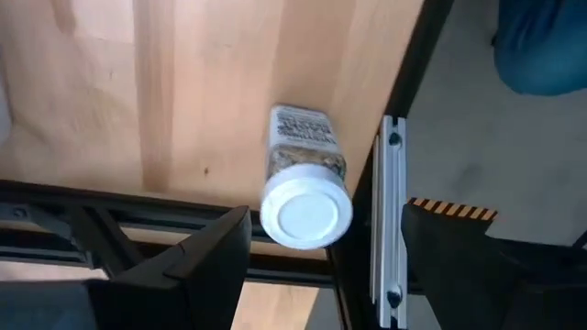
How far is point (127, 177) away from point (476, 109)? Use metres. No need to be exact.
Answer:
1.05
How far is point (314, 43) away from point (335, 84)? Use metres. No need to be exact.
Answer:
0.03
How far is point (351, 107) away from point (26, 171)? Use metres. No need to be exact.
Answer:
0.26
